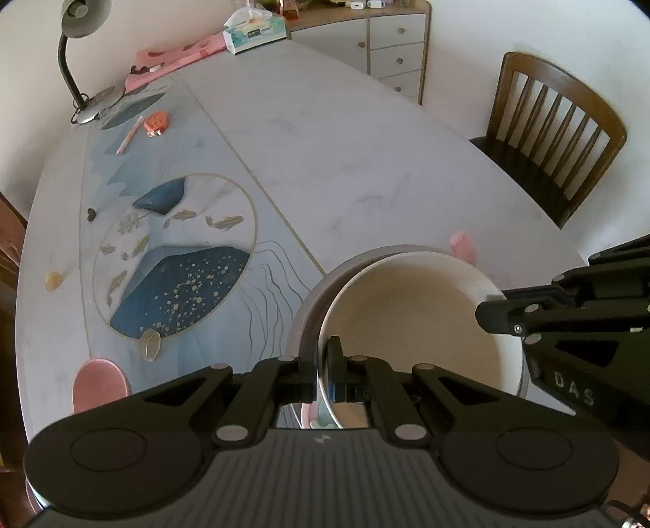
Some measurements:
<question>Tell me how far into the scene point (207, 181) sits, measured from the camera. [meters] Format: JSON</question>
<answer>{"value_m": 0.401}</answer>
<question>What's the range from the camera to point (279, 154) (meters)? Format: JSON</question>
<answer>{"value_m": 0.413}</answer>
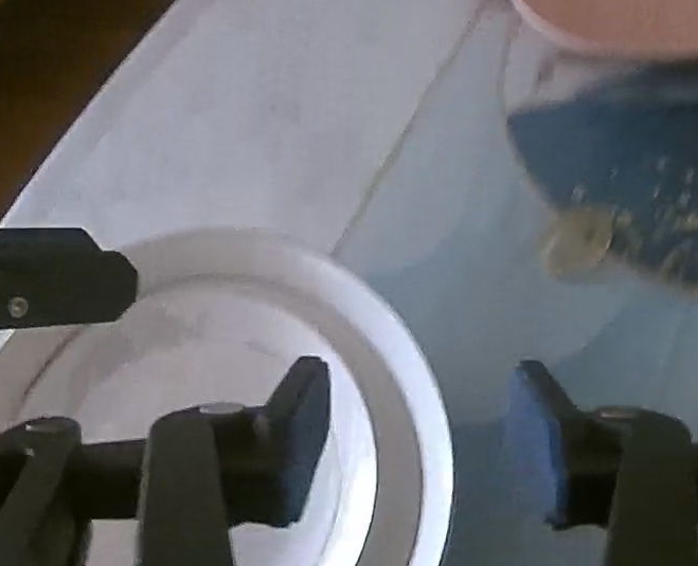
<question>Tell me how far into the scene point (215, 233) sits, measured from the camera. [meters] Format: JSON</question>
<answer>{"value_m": 0.315}</answer>
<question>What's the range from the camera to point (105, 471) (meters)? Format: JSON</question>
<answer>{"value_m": 0.090}</answer>
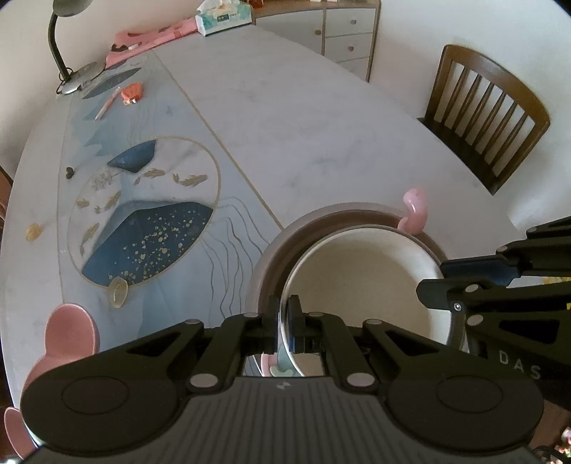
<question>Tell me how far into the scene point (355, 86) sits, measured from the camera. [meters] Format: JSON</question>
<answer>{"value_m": 0.433}</answer>
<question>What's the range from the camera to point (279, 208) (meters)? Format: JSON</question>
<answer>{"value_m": 0.308}</answer>
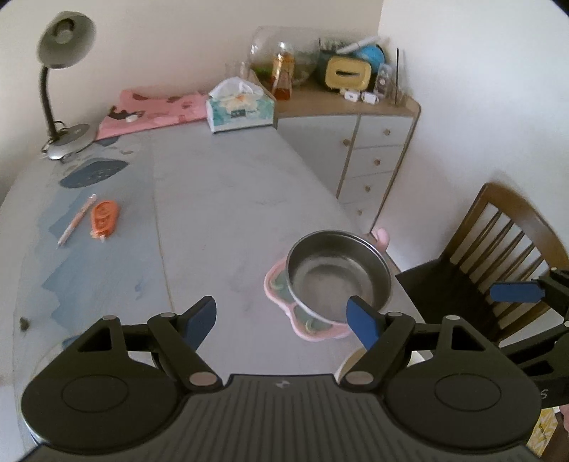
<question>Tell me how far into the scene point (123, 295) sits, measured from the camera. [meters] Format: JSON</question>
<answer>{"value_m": 0.317}</answer>
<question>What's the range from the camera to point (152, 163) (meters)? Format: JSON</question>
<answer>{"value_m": 0.523}</answer>
